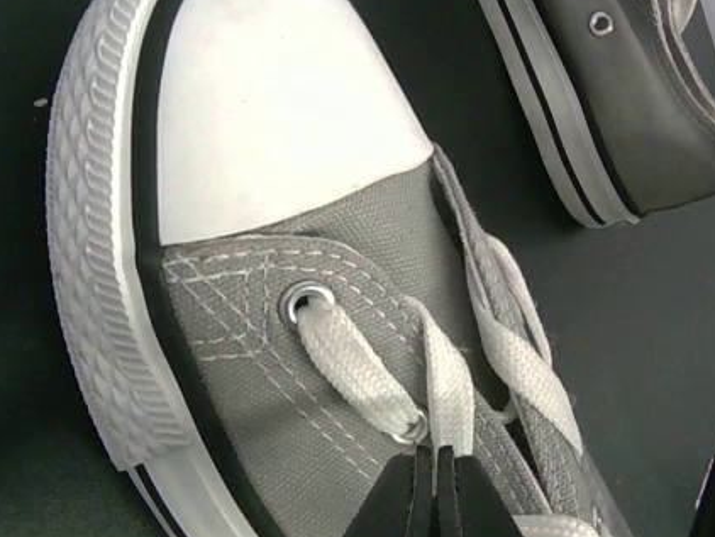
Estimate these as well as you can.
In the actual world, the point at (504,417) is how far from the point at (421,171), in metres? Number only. 0.051
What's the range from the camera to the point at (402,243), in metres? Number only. 0.127
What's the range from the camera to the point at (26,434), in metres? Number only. 0.120
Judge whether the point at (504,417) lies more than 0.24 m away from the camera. No
